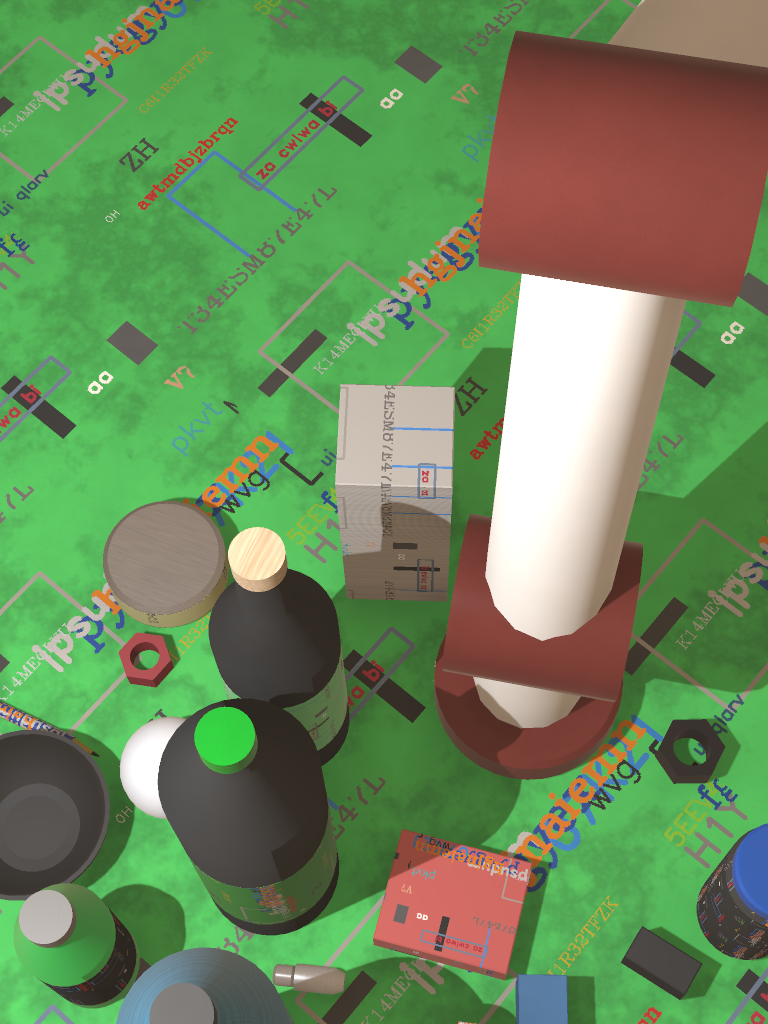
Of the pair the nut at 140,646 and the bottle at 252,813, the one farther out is the nut.
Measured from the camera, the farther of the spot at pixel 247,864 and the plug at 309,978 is the plug at 309,978.
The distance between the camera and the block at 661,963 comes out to 107.7 cm.
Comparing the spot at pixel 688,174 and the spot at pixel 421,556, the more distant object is the spot at pixel 421,556.
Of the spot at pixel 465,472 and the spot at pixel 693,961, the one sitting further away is the spot at pixel 465,472.
